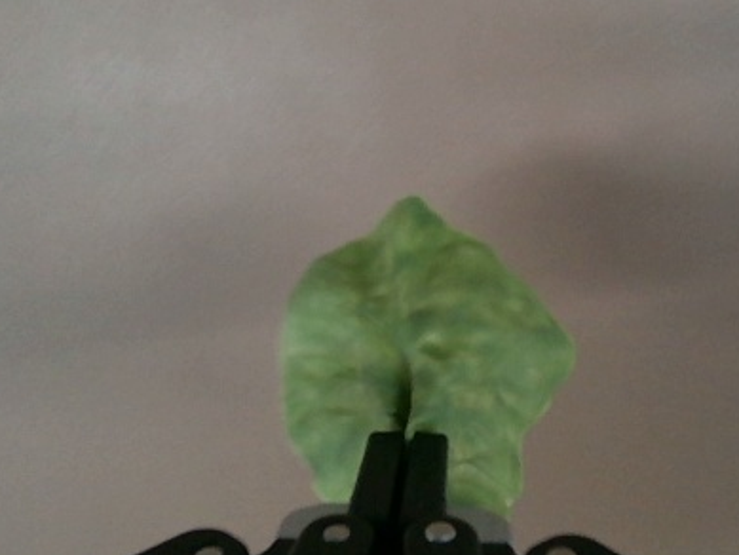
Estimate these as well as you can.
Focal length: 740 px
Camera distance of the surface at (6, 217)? About 0.396m.
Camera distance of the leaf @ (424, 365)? About 0.178m.
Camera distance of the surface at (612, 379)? About 0.386m.
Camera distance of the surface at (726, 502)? About 0.400m.
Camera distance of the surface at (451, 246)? About 0.199m.
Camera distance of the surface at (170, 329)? About 0.404m.
